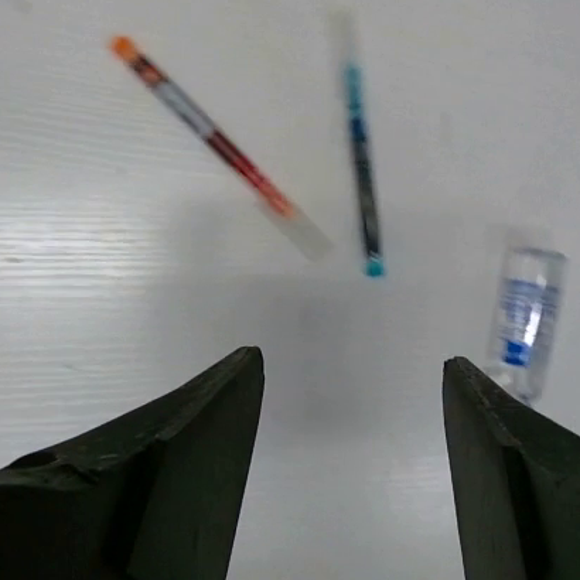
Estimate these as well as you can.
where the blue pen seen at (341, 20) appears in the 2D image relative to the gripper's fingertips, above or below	above
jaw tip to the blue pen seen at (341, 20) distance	22cm
